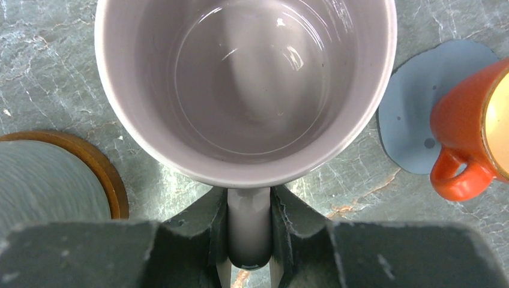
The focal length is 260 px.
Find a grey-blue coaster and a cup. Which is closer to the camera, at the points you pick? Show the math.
Grey-blue coaster: at (427, 77), depth: about 16.5 cm
Cup: at (470, 111), depth: about 12.0 cm
Comparison: 12.0 < 16.5
Answer: cup
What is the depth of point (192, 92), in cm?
13.3
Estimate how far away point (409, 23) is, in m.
0.163
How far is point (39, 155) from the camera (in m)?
0.142
